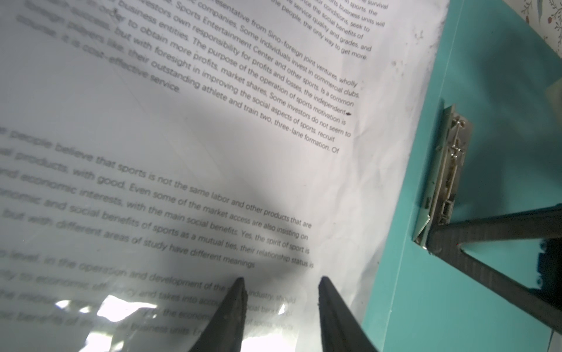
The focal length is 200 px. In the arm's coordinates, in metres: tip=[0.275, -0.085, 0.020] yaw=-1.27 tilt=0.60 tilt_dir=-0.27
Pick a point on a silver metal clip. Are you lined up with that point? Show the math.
Silver metal clip: pixel (455, 131)
Spot straight below the gripper: (272, 280)
Offset right in the image ≈ 0.138 m
Offset up in the image ≈ 0.082 m
Image right, in the arm's axes = (cos(yaw), sin(yaw)) = (cos(-1.27), sin(-1.27)) = (0.296, -0.955)
Image up, in the arm's axes = (-sin(yaw), cos(yaw)) = (0.955, 0.296)
Move = offset right * image right + offset up * image up = 0.138 * (0.296, -0.955) + 0.082 * (0.955, 0.296) = (0.119, -0.108) m
Goal = tip + move = (0.275, -0.085) + (0.119, -0.108) = (0.394, -0.193) m
Distance to move = sqrt(0.119^2 + (-0.108)^2) = 0.161 m
Lined up (within 0.02 m)? 0.161 >= 0.02, so no
